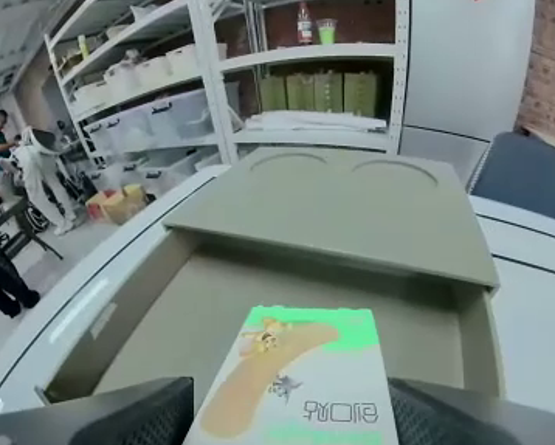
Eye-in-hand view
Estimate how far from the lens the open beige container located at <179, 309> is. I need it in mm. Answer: 168 mm
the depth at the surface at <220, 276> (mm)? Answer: 190 mm
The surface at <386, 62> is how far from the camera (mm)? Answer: 1236 mm
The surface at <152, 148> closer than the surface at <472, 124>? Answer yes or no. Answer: No
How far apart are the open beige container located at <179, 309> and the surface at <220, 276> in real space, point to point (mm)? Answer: 43 mm
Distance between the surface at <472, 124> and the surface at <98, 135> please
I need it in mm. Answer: 2682 mm
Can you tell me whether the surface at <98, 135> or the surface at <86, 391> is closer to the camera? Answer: The surface at <86, 391>
